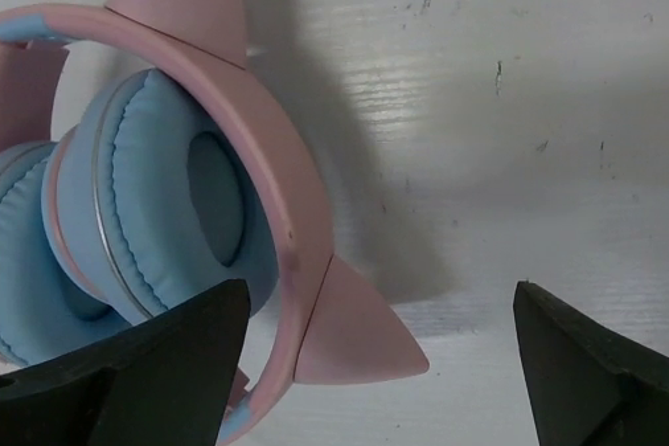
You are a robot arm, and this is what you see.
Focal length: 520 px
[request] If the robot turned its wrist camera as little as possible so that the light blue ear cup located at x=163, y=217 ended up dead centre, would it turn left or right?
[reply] left
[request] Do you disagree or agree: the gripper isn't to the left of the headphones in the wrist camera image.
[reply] agree
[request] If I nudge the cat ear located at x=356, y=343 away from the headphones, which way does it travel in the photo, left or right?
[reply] right
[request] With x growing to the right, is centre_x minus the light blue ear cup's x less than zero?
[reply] no
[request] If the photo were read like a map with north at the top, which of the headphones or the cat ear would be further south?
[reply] the cat ear
